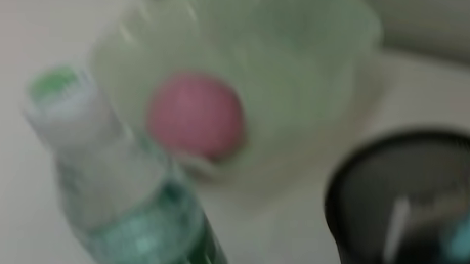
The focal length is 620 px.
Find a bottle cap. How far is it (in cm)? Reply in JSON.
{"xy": [67, 108], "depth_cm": 23.3}
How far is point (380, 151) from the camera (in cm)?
29.0
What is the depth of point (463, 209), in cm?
24.3
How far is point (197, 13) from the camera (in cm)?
49.5
